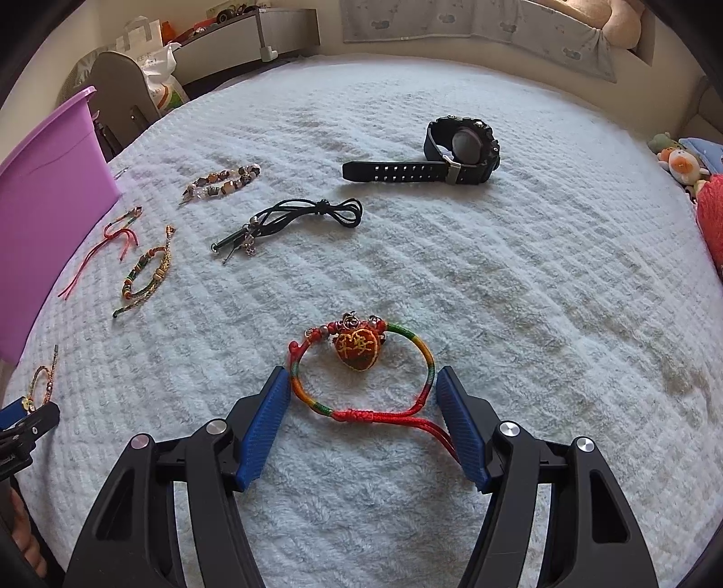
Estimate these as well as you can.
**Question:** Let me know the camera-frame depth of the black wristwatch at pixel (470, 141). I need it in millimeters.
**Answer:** The depth is 195 millimeters.

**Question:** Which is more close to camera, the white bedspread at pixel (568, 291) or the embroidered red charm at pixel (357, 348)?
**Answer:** The embroidered red charm sits closer.

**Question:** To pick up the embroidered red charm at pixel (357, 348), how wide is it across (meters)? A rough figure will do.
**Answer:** Around 0.02 meters, I'd say.

